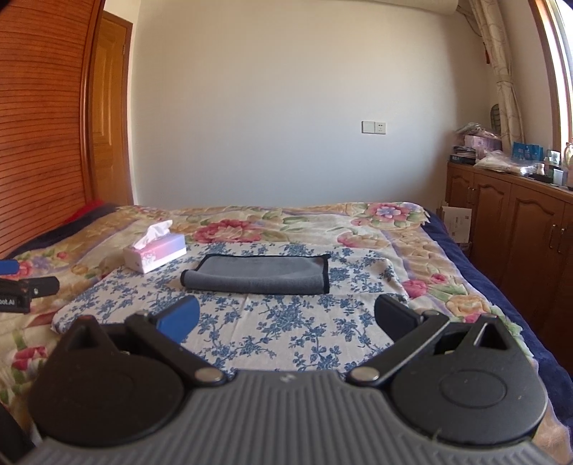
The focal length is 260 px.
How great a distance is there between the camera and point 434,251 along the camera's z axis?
0.682 meters

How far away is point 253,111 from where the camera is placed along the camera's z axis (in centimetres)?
167.3

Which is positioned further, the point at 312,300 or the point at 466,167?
the point at 466,167

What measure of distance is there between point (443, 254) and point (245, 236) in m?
0.621

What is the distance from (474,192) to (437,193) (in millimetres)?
421

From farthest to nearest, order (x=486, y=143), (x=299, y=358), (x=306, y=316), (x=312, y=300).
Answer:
(x=486, y=143) → (x=312, y=300) → (x=306, y=316) → (x=299, y=358)

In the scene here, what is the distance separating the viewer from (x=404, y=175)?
1692 mm

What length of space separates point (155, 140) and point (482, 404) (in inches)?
87.03

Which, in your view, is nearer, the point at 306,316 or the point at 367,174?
the point at 306,316

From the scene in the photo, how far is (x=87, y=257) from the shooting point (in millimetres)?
647

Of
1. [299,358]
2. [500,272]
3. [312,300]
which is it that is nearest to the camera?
[299,358]

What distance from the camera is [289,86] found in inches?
62.69

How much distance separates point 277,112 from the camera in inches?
65.42

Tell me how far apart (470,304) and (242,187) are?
65.31 inches

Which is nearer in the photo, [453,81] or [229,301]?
[229,301]

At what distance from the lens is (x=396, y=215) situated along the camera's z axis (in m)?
0.983

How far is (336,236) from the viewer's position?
830 mm

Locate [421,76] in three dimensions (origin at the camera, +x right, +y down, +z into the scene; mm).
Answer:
(933, -1110, 1440)

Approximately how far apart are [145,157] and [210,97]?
0.724 m

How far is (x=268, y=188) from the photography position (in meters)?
1.842

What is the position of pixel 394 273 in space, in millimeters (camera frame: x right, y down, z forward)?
(227, 83, 534)

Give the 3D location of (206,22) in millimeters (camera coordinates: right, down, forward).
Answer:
(-620, -1598, 1451)

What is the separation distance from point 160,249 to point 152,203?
5.399 ft
